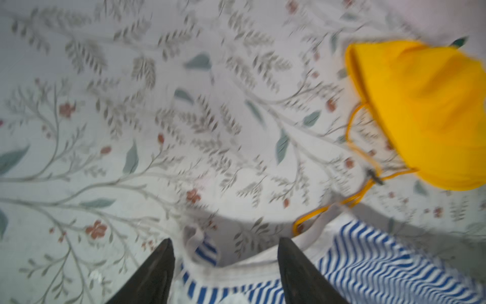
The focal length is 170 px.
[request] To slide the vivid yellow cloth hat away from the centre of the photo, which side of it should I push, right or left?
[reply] left
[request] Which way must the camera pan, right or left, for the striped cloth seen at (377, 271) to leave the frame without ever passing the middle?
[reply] left
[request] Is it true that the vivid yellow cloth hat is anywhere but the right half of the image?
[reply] no
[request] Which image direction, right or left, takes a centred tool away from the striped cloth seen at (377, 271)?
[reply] left
